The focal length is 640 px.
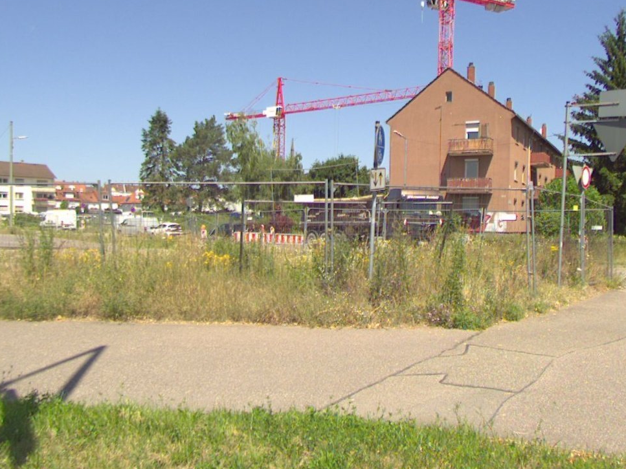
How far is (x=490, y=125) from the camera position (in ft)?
158

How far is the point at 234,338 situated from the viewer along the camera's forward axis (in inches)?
301

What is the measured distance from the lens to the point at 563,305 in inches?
438

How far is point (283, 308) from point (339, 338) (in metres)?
1.22

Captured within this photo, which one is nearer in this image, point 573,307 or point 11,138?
point 573,307

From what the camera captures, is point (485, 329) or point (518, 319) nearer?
point (485, 329)

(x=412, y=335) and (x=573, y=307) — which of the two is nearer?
(x=412, y=335)

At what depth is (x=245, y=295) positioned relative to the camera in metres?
9.35

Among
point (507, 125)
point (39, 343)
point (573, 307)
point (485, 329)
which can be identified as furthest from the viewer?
point (507, 125)

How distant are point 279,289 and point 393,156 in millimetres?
43019

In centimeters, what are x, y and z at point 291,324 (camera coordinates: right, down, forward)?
(-29, 117, 868)

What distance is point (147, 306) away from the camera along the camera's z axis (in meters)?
9.13

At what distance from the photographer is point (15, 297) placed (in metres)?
8.86

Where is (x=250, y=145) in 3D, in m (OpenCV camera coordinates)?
(-6.79, -9.20, 69.15)

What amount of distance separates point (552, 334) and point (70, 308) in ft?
21.8

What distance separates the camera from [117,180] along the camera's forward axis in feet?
32.7

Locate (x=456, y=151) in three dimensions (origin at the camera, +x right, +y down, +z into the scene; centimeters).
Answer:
(1057, -593, 4811)

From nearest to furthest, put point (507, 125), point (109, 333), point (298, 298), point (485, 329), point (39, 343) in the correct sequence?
point (39, 343), point (109, 333), point (485, 329), point (298, 298), point (507, 125)

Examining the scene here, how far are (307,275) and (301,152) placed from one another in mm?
55946

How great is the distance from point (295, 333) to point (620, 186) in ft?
167

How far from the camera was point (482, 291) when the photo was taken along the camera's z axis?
9566mm

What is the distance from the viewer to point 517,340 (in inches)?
322

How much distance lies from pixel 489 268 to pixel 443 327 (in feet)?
8.32
